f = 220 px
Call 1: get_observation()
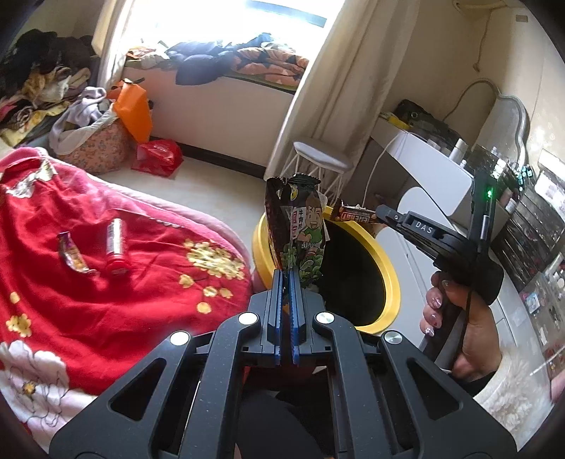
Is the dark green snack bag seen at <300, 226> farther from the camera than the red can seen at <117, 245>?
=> no
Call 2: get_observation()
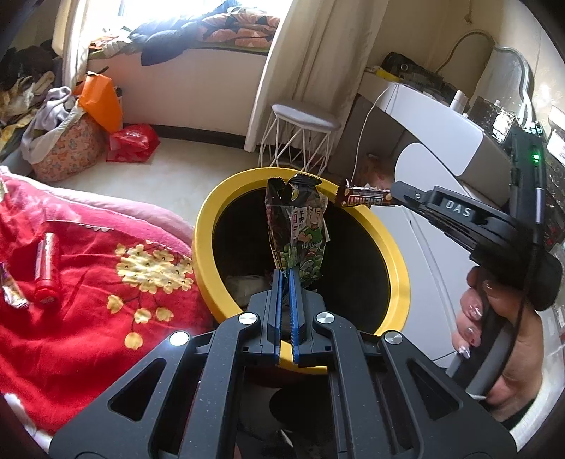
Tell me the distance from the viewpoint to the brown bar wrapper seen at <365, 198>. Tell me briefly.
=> Its depth is about 21.8 cm.
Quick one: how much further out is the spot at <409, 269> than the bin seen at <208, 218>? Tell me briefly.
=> 30.1 cm, approximately.
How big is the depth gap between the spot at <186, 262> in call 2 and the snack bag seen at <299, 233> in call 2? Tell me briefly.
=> That's about 9.6 cm.
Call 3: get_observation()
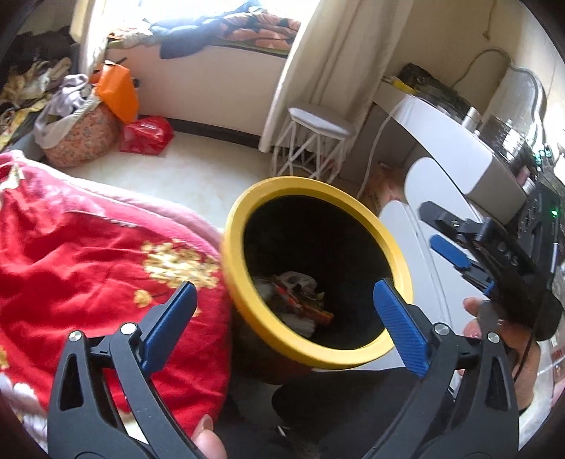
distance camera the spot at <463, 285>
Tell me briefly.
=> Depth: 34.3 cm.
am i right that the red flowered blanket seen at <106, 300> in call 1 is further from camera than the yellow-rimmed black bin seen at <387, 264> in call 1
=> no
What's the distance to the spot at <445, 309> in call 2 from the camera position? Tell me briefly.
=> Its depth is about 35.4 cm.
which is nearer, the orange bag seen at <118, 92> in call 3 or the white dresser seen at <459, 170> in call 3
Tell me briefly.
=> I'd say the white dresser.
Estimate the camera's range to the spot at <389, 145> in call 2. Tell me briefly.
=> It's about 122.5 cm away.
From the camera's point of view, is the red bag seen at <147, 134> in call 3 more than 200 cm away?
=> no
